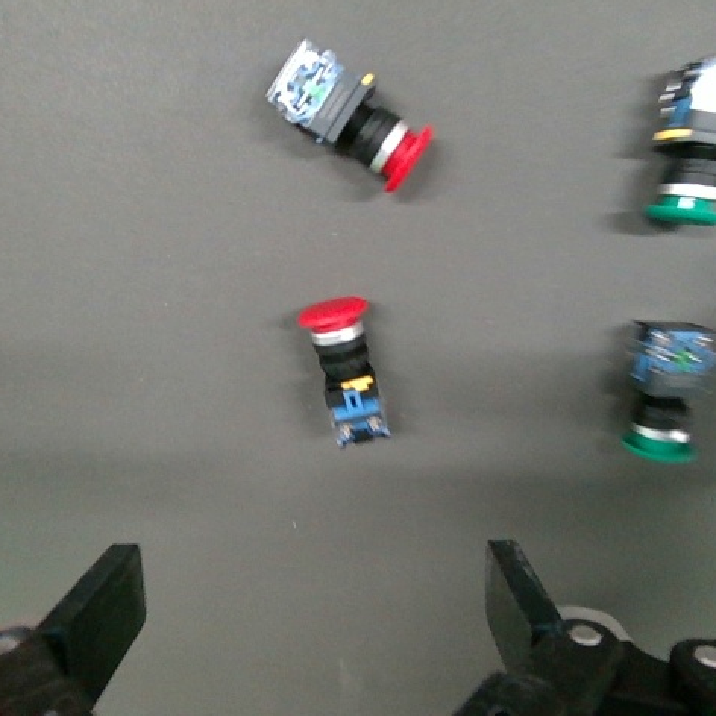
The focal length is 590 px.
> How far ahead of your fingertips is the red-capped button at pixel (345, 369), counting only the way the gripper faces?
15.6 centimetres along the approach axis.
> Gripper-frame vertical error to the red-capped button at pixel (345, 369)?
It's 4.3 centimetres up in the gripper's frame.
